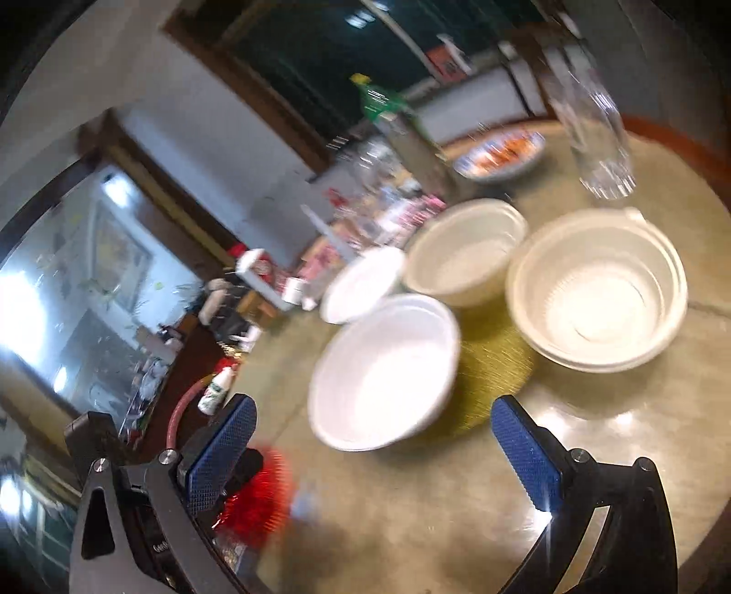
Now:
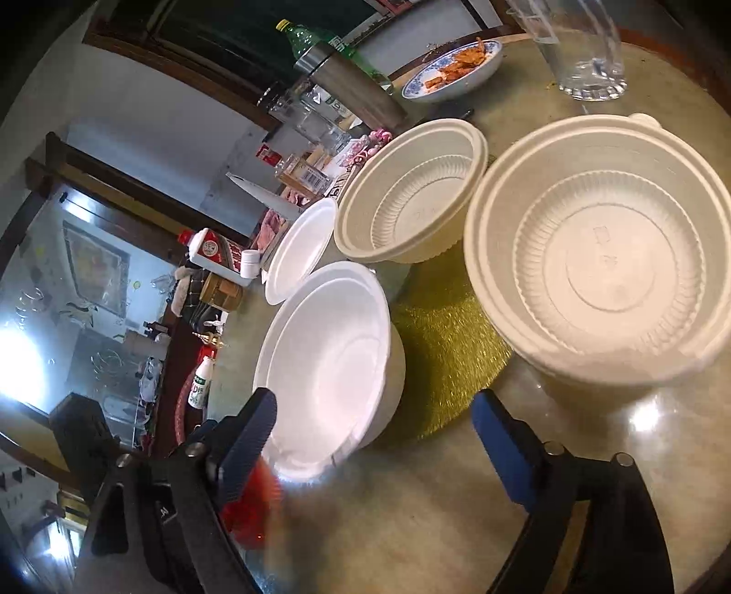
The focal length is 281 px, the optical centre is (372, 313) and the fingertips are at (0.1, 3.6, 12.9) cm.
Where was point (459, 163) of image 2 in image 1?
[504, 238]
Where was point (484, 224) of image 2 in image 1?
[523, 280]
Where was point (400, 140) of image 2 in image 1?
[460, 211]
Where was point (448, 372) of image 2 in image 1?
[481, 386]
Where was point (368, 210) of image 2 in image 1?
[433, 261]
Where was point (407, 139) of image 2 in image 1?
[467, 214]
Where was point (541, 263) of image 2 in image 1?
[559, 310]
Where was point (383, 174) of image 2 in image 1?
[443, 236]
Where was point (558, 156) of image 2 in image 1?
[576, 242]
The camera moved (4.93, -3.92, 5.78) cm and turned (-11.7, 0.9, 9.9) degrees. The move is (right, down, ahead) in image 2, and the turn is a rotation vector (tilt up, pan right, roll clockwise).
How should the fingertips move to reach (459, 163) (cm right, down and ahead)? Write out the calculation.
Match in image 1: (504, 238)
Lens distortion: too large to triangulate
Estimated depth ≈ 21.5 cm
Right of the camera ≈ 7.7 cm
Down from the camera ≈ -13.3 cm
From the fingertips = (right, down, depth) - fingertips = (7.7, -13.3, 21.5) - (0.1, 3.6, 12.9) = (7.6, -16.9, 8.6) cm
Between the fingers? no
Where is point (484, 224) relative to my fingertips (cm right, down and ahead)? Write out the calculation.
Match in image 1: (523, 280)
Lens distortion: significant, but it mostly cancels in the depth
Without the rotation = (523, 280) rotated by (11.7, -0.9, -9.9) degrees = (512, 193)
Shift in y = 193 - 224 = -31 px
Pixels from centre = 193 - 313 = -120 px
Depth = (focal length · move down - pixels from centre · move ahead) / shift = (281 · (-3.92) - (-120) · 5.78) / (-31) = (-1101.52 - (-693.6)) / (-31) = -407.92 / (-31) = 13.2 cm
Right of the camera ≈ 5.7 cm
Down from the camera ≈ -4.6 cm
From the fingertips = (right, down, depth) - fingertips = (5.7, -4.6, 13.2) - (0.1, 3.6, 12.9) = (5.6, -8.2, 0.3) cm
Between the fingers? no
